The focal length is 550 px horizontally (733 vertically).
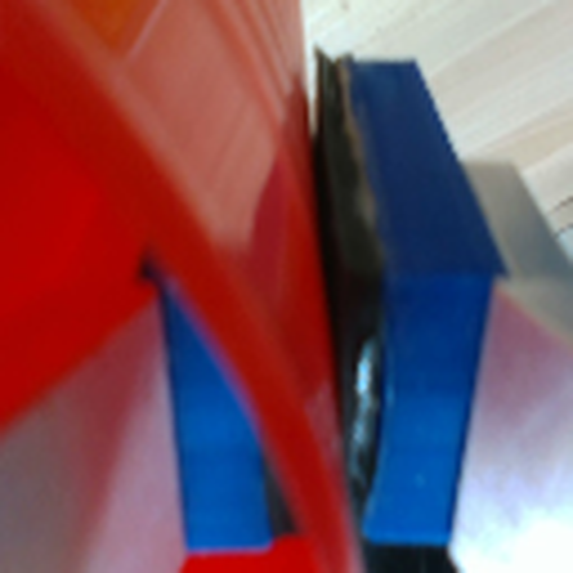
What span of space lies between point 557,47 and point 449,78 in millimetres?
81

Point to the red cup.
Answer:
(158, 248)

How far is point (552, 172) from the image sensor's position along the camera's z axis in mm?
486

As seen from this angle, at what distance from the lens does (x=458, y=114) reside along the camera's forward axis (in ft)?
1.498

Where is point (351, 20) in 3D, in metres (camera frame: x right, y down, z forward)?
(0.048, -0.149, 0.418)

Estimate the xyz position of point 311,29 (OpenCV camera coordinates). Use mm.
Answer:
(18, -145, 421)

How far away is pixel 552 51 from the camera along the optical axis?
0.431 m

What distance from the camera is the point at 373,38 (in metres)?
0.425

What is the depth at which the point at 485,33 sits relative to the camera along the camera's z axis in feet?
1.389

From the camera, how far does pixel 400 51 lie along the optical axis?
0.430 meters

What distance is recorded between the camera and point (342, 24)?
420 mm

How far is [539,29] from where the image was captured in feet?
1.384
